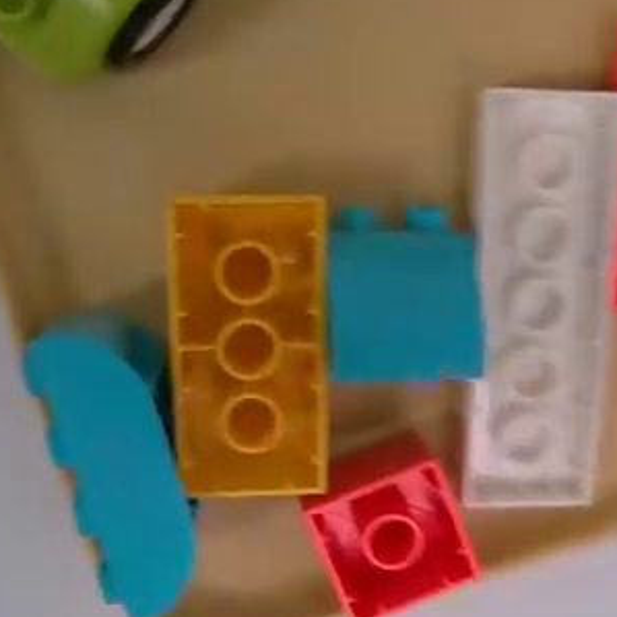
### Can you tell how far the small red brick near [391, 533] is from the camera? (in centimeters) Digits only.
18.7

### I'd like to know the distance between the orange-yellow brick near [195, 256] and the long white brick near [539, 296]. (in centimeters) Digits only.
7.8

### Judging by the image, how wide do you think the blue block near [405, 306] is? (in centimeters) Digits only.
3.1

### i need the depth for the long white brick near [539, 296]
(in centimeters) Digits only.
18.5

